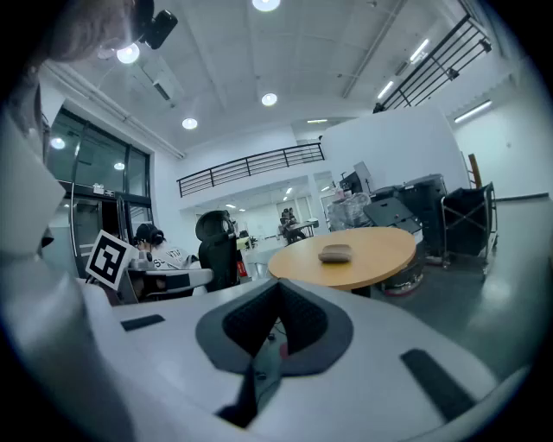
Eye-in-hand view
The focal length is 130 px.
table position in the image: (384, 251)
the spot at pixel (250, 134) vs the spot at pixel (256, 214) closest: The spot at pixel (250, 134)
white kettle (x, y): No white kettle in this image
